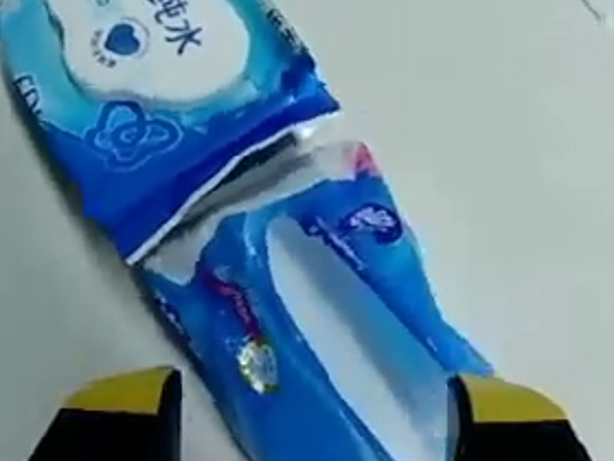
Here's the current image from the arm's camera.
Query: At what distance from the camera does the spot at 426,82 appear? [mm]
Result: 232 millimeters.
Query: Tell me which of the spot at 391,284 and the spot at 463,317 is more distant from the lens.
Result: The spot at 463,317.
Query: i need the depth for the spot at 564,165
[mm]
Result: 242 millimeters.
Query: Distance of the spot at 531,80 from the lens? [mm]
Result: 249 millimeters.
Query: In three-dimensional space, how far apart are the spot at 356,102 and the spot at 564,165? [mm]
Result: 132 millimeters.
